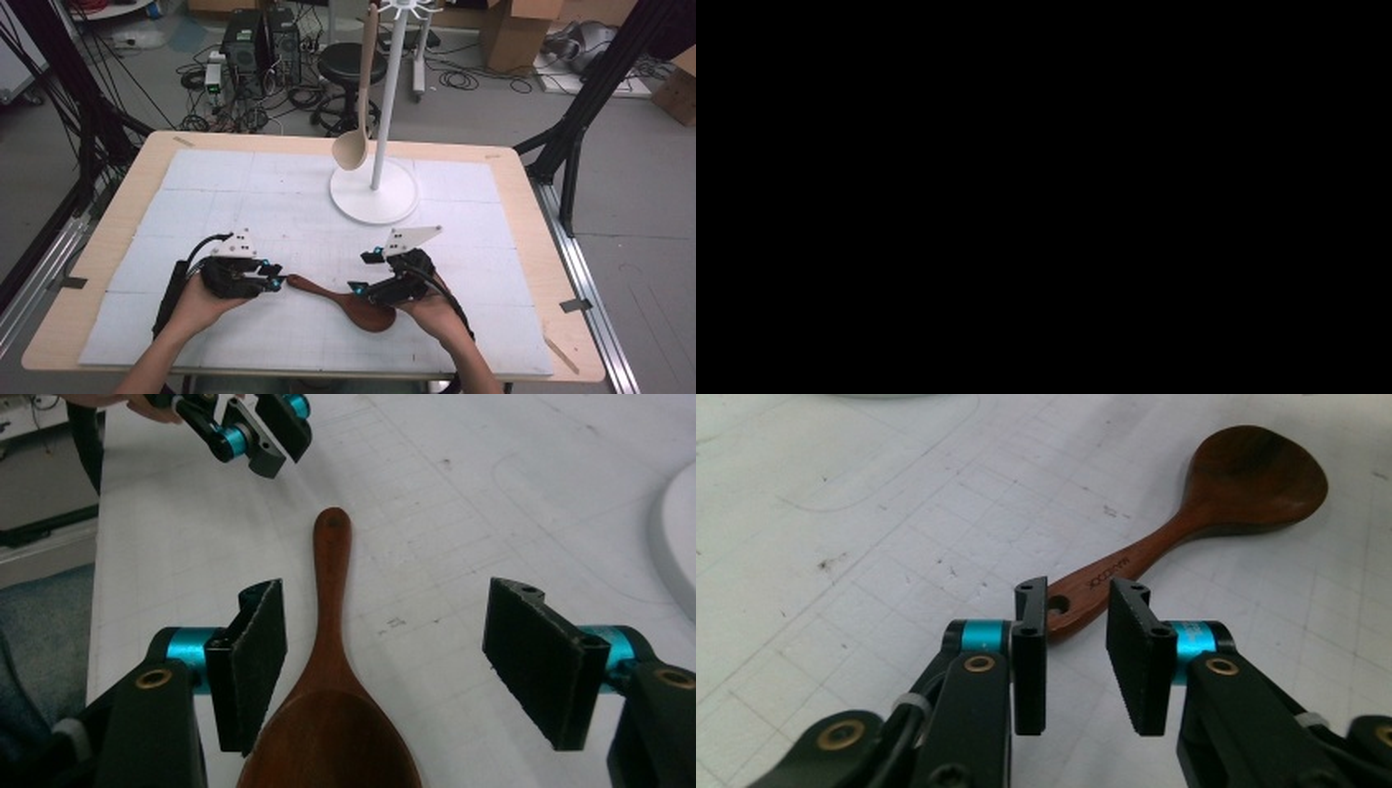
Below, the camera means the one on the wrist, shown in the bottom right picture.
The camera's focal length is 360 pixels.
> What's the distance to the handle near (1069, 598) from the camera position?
15.1 cm
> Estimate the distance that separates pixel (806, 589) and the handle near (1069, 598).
11.7 cm
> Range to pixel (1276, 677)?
15.8 cm
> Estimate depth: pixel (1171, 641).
7.5 cm
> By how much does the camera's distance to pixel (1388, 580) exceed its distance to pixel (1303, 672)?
3.3 cm
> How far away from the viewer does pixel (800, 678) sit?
13.8 cm
